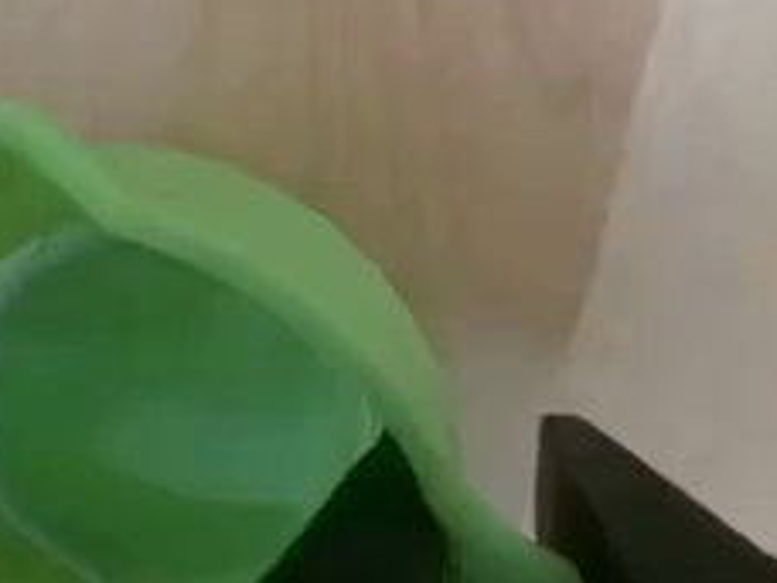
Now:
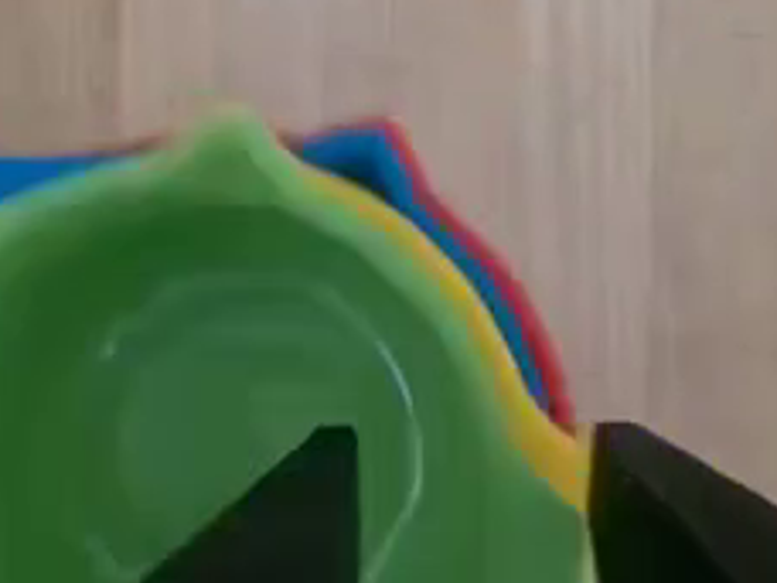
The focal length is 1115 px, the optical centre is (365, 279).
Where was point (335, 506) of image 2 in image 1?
on the gripper
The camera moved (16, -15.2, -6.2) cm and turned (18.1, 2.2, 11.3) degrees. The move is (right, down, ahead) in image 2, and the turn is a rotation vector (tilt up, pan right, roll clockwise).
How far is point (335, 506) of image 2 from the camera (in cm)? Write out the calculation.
Match in image 1: it moves with the camera, so can't triangulate
Depth by eye ≈ 8.6 cm
